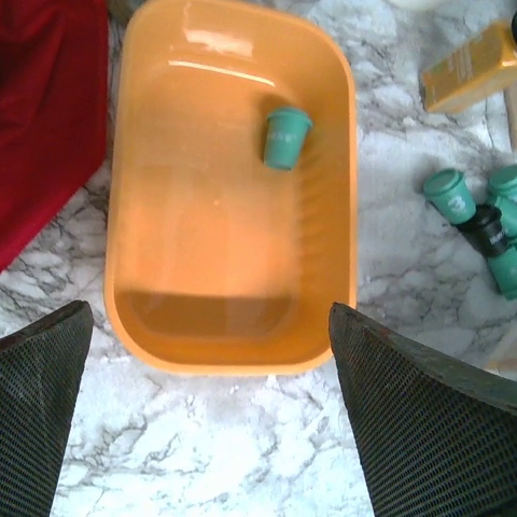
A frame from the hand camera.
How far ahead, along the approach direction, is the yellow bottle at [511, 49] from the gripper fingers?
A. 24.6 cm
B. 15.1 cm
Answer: A. 24.6 cm
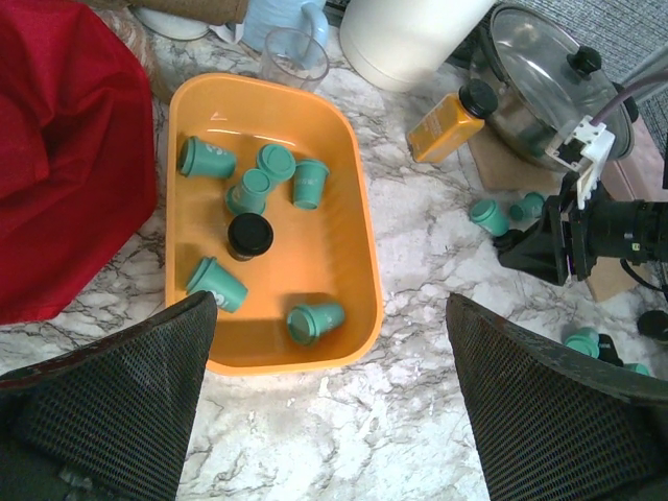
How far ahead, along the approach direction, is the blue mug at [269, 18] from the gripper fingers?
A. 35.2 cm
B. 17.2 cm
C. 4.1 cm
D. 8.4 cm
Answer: A. 35.2 cm
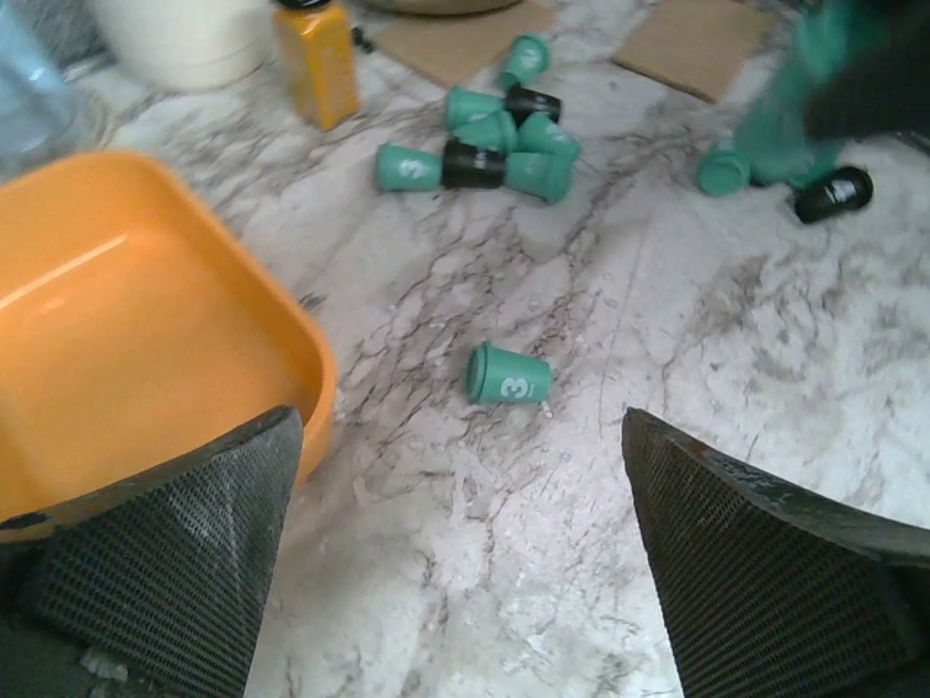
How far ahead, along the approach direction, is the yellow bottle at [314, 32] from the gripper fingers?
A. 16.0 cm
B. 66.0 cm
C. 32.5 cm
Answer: C. 32.5 cm
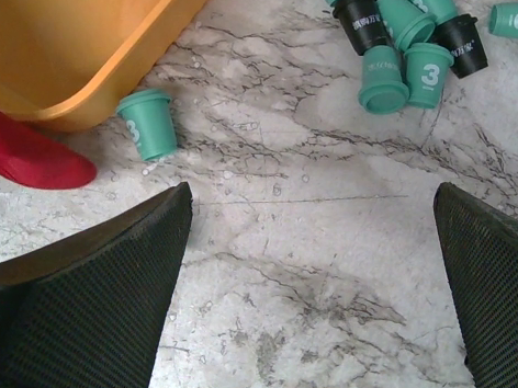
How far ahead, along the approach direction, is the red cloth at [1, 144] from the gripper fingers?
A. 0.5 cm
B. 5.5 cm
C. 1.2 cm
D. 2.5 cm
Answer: B. 5.5 cm
